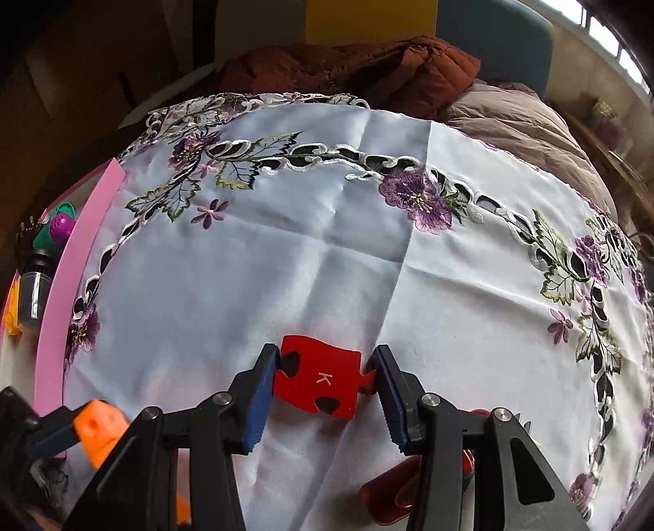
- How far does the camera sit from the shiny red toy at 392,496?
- 7.2 cm
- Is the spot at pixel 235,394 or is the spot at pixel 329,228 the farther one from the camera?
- the spot at pixel 329,228
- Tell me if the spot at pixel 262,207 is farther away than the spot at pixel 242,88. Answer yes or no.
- no
